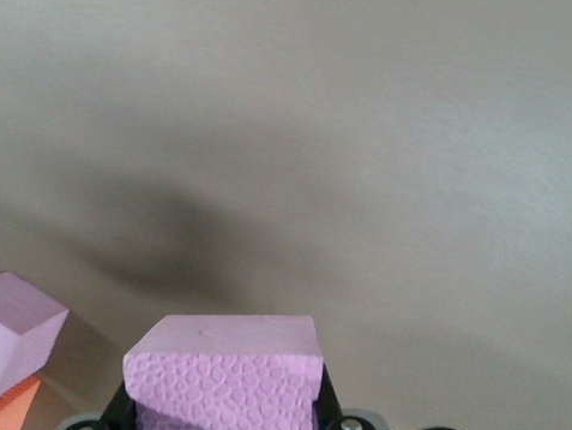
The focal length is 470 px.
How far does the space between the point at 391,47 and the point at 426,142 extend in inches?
2.65

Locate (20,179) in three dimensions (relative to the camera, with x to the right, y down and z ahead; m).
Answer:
(-0.214, -0.029, 0.362)

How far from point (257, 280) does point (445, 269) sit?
0.13m

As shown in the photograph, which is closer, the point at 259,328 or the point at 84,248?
the point at 259,328

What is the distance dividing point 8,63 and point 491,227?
379 millimetres

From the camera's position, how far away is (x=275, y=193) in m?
0.34

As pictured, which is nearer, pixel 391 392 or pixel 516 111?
pixel 516 111

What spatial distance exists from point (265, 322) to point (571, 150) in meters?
0.25

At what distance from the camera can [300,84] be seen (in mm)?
323

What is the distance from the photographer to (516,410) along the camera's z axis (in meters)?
0.34

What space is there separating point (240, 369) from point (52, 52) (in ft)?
1.04

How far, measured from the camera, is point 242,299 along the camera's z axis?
0.35 metres

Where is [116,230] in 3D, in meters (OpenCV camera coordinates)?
(-0.133, 0.012, 0.357)

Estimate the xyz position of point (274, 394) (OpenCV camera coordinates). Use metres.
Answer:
(-0.003, 0.050, 0.129)

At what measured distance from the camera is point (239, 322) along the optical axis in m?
0.17

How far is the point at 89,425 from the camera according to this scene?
0.369 feet

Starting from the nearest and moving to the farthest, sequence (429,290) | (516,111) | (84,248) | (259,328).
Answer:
(259,328)
(516,111)
(429,290)
(84,248)

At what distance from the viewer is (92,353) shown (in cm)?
37.5

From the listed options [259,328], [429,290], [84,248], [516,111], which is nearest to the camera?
[259,328]

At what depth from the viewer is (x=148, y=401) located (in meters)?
0.13

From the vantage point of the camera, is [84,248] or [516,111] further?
[84,248]

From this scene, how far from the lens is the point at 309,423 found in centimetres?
12.9

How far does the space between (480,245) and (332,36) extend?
174 mm
